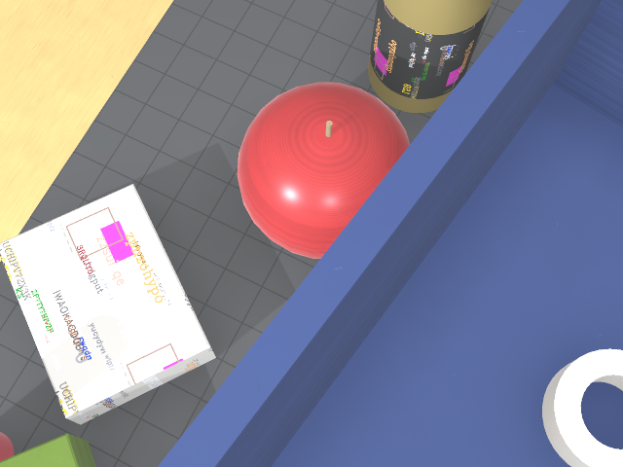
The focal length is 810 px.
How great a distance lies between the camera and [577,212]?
0.41 meters

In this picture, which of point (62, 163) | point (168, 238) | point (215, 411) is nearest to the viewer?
point (215, 411)

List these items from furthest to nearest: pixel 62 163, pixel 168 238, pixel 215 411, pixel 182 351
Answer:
pixel 62 163 > pixel 168 238 > pixel 182 351 > pixel 215 411

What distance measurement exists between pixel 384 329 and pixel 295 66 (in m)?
0.15

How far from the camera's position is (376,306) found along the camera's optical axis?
0.33 m

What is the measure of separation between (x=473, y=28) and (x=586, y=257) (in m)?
0.12

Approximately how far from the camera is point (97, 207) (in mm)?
378

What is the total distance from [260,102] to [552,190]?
15.6 centimetres

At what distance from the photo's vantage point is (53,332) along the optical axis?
35.8cm

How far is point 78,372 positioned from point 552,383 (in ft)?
0.69

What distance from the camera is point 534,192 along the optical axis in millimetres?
409

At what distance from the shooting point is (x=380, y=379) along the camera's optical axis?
0.38 meters

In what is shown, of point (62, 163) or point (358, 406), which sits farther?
point (62, 163)

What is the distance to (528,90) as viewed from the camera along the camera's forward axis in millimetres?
320

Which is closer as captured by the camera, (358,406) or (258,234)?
(358,406)

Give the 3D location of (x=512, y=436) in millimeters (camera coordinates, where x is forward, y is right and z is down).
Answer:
(368, 91, 92)

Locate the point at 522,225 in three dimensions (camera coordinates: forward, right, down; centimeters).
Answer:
(40.2, 10.4, -0.4)

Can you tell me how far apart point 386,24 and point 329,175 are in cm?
8.5

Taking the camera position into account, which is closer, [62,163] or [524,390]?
[524,390]

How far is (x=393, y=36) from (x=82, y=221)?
167 mm

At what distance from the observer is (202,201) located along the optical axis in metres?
0.41

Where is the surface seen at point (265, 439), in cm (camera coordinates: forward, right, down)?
(26.7, -1.5, 6.7)

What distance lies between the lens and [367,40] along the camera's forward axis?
440 millimetres
